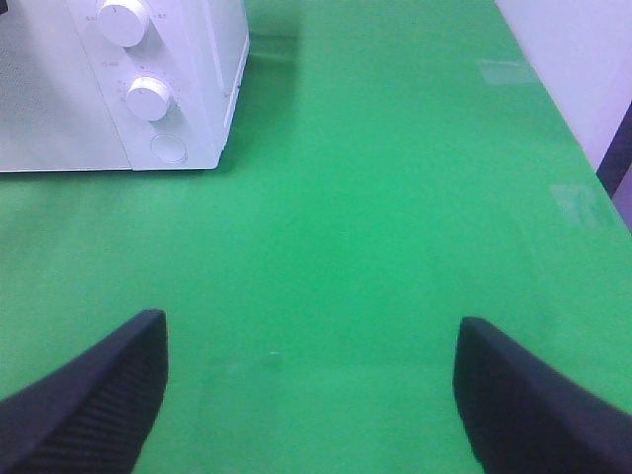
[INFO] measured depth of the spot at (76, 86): 45.1 centimeters
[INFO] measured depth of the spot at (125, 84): 44.7 centimeters
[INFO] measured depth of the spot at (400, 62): 68.2 centimeters
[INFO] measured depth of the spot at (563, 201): 48.8 centimeters
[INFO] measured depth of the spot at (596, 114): 54.1 centimeters
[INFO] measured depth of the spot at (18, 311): 42.4 centimeters
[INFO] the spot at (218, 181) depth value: 52.7 centimeters
